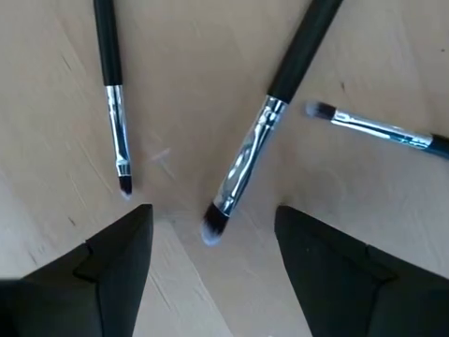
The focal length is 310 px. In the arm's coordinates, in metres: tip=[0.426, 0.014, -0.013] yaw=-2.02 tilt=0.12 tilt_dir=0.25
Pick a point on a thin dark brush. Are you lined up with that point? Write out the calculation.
Thin dark brush: pixel (319, 110)
Going straight down, the gripper lands at: (219, 218)
Offset right in the picture ≈ 0.029 m
Offset up in the picture ≈ 0.038 m
Picture right, in the arm's axes = (cos(yaw), sin(yaw)) = (cos(-2.02), sin(-2.02)) = (-0.434, -0.901)
Picture up, in the arm's axes = (-sin(yaw), cos(yaw)) = (0.901, -0.434)
Move = offset right · picture right + offset up · picture up = 0.029 · (-0.434, -0.901) + 0.038 · (0.901, -0.434) = (0.022, -0.043) m
New position = tip + move = (0.426, 0.014) + (0.022, -0.043) = (0.448, -0.029) m
Length of the move = √(0.022² + (-0.043)²) = 0.048 m
Lined up (within 0.02 m)? 0.048 ≥ 0.02, so no
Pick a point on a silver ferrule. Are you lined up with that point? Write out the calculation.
Silver ferrule: pixel (236, 181)
Going straight down, the gripper lands at: (219, 218)
Offset right in the picture ≈ 0.005 m
Offset up in the picture ≈ 0.016 m
Picture right, in the arm's axes = (cos(yaw), sin(yaw)) = (cos(-2.02), sin(-2.02)) = (-0.434, -0.901)
Picture up, in the arm's axes = (-sin(yaw), cos(yaw)) = (0.901, -0.434)
Move = offset right · picture right + offset up · picture up = 0.005 · (-0.434, -0.901) + 0.016 · (0.901, -0.434) = (0.012, -0.011) m
New position = tip + move = (0.426, 0.014) + (0.012, -0.011) = (0.438, 0.003) m
Length of the move = √(0.012² + (-0.011)²) = 0.016 m
Lined up (within 0.02 m)? 0.016 < 0.02, so yes
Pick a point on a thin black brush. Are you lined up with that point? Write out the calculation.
Thin black brush: pixel (319, 15)
Going straight down, the gripper lands at: (219, 218)
Offset right in the picture ≈ 0.026 m
Offset up in the picture ≈ 0.064 m
Picture right, in the arm's axes = (cos(yaw), sin(yaw)) = (cos(-2.02), sin(-2.02)) = (-0.434, -0.901)
Picture up, in the arm's axes = (-sin(yaw), cos(yaw)) = (0.901, -0.434)
Move = offset right · picture right + offset up · picture up = 0.026 · (-0.434, -0.901) + 0.064 · (0.901, -0.434) = (0.046, -0.051) m
New position = tip + move = (0.426, 0.014) + (0.046, -0.051) = (0.472, -0.037) m
Length of the move = √(0.046² + (-0.051)²) = 0.069 m
Lined up (within 0.02 m)? 0.069 ≥ 0.02, so no
